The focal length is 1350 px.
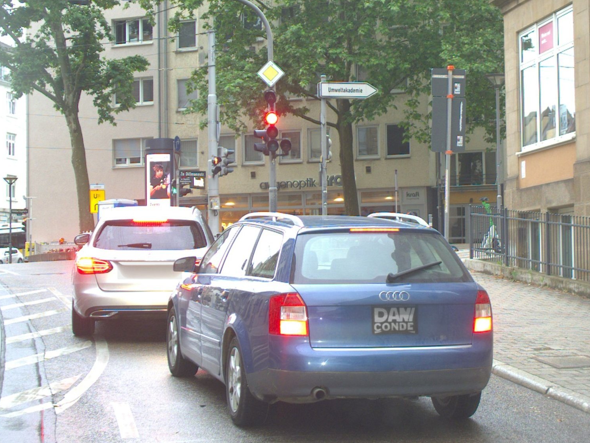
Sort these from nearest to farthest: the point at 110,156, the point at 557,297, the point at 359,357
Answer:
the point at 359,357 < the point at 557,297 < the point at 110,156

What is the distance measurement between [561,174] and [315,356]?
586 inches

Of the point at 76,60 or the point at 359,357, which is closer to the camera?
the point at 359,357

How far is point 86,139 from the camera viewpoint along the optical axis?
68590mm

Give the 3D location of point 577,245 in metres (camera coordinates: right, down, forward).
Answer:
(4.74, 0.41, 22.63)

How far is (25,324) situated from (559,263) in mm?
9727

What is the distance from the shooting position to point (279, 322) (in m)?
8.53

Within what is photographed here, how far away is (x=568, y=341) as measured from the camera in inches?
557

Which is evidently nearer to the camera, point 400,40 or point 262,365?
point 262,365

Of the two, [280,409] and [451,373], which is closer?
[451,373]

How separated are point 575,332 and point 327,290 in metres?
7.23

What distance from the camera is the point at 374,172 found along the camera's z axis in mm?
61136

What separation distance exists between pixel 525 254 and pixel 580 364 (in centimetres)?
1194

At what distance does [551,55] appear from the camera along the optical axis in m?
23.3

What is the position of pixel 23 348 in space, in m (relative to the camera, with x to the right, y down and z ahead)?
(-2.89, 1.35, 14.38)

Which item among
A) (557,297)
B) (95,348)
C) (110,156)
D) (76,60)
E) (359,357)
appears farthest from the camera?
(110,156)

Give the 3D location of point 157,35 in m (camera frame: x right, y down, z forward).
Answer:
(-6.89, -9.24, 67.52)

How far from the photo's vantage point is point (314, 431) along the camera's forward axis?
8.45 m

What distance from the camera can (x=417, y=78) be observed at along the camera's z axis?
5059cm

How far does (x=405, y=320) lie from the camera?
28.0ft

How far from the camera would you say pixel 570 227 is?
2259 cm

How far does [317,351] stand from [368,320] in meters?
0.38

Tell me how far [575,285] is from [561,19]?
522cm
